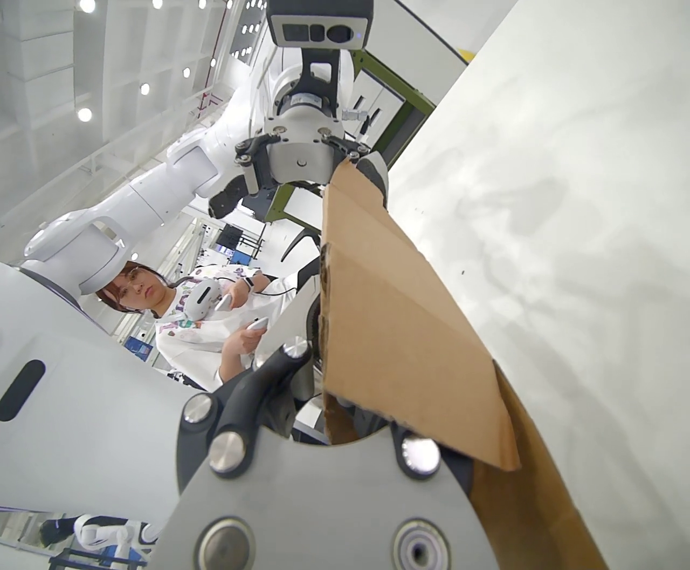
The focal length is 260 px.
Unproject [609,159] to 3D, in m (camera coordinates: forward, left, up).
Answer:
(0.188, -0.217, 0.088)

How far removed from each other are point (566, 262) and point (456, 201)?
0.171 m

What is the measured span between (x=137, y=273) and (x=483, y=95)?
3.333 feet

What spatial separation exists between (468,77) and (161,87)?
6.305m

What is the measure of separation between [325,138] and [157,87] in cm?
631.0

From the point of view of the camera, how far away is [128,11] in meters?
3.246

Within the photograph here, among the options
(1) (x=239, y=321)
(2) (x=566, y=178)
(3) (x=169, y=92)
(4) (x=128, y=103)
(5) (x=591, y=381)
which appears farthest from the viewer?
(3) (x=169, y=92)

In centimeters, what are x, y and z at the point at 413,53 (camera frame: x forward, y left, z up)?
(102.9, -30.2, 89.9)

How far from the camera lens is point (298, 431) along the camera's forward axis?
0.565 metres

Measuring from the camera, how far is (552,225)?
21.6cm

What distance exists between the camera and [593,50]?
222mm

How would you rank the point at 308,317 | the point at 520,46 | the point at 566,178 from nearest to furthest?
the point at 308,317 → the point at 566,178 → the point at 520,46

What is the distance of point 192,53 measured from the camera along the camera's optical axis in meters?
4.778

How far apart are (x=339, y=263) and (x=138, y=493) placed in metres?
0.497

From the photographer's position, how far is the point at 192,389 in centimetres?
48.0

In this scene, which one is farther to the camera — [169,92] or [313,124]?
[169,92]

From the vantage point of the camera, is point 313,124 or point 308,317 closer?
point 308,317

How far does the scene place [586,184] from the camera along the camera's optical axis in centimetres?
20.0

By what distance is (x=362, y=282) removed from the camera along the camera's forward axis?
81 mm

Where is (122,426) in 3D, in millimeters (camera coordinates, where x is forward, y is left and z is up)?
(328, 305, -220)

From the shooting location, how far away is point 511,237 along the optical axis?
0.819 feet

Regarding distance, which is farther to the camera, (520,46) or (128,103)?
(128,103)

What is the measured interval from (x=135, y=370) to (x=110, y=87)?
5.471m
